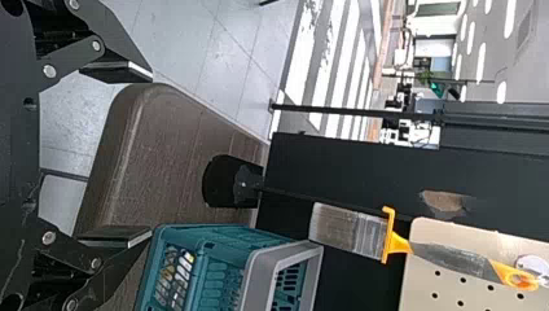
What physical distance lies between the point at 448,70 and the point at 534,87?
70.98 inches

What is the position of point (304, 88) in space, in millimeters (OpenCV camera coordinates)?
(283, -620, 2641)

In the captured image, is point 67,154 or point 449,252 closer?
point 449,252

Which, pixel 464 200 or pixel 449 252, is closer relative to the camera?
pixel 449 252

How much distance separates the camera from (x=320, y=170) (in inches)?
20.14

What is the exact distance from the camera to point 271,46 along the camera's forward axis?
6.400ft

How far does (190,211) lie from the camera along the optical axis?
1.210 feet

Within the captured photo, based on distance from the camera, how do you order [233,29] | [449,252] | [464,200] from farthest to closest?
[233,29]
[464,200]
[449,252]

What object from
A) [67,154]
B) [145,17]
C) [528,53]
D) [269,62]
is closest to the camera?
[67,154]

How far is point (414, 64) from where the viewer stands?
18.326 feet

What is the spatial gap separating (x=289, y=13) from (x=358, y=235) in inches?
83.10

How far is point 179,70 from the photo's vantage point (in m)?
1.241

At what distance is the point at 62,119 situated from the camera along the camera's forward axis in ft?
2.347

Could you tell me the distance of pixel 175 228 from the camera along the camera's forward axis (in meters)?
0.333

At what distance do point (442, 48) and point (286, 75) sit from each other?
4303 millimetres

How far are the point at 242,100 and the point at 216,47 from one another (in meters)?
0.388

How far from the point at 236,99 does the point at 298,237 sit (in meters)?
1.309

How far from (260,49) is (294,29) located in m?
0.575

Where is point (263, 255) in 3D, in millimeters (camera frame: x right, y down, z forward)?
(-11, 98, 272)

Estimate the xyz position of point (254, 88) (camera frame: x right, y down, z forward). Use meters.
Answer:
(-0.135, -0.434, 1.851)

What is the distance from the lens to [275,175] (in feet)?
1.780

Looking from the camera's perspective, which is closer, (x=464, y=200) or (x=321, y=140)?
(x=464, y=200)

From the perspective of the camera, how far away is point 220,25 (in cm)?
142.8
